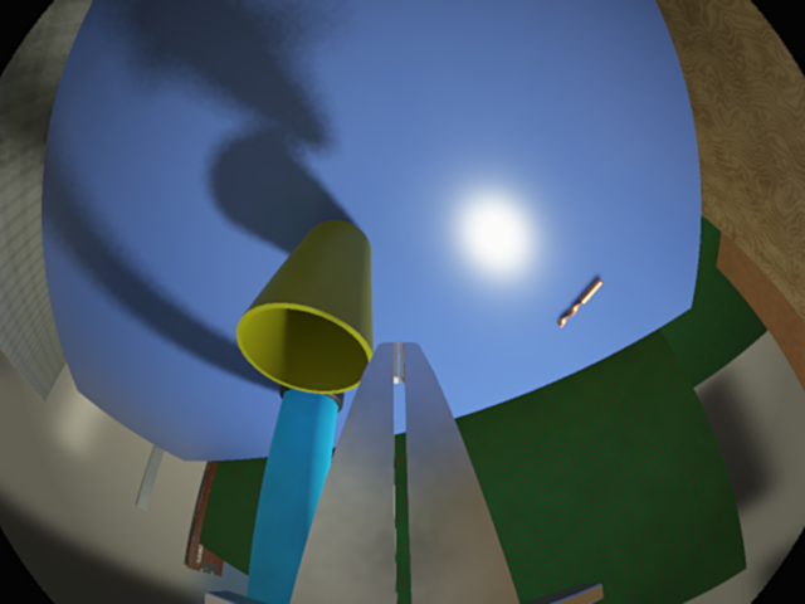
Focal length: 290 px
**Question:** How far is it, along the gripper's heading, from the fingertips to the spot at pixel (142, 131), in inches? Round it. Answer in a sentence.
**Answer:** The approach depth from the fingertips to the spot at pixel (142, 131) is about 5 inches.

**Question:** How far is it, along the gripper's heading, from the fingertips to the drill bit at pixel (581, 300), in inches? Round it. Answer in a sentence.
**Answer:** The approach depth from the fingertips to the drill bit at pixel (581, 300) is about 4 inches.

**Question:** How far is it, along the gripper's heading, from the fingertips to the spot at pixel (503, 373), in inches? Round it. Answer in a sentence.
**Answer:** The approach depth from the fingertips to the spot at pixel (503, 373) is about 4 inches.

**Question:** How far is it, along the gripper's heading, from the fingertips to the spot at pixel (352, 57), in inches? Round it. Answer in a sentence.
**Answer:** The approach depth from the fingertips to the spot at pixel (352, 57) is about 4 inches.

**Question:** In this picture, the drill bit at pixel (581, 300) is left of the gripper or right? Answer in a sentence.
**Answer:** Compared with the jaws, the drill bit at pixel (581, 300) is off to the right.

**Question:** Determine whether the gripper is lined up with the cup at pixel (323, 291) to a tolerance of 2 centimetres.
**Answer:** No

